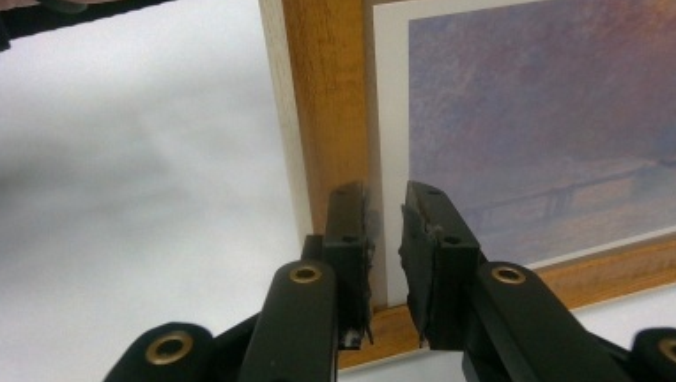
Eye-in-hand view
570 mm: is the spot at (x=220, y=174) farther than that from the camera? No
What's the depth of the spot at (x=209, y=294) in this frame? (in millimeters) About 215 mm.
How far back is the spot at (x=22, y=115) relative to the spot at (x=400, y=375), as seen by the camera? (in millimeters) Estimated 124 mm.
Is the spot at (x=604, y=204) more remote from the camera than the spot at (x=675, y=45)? Yes
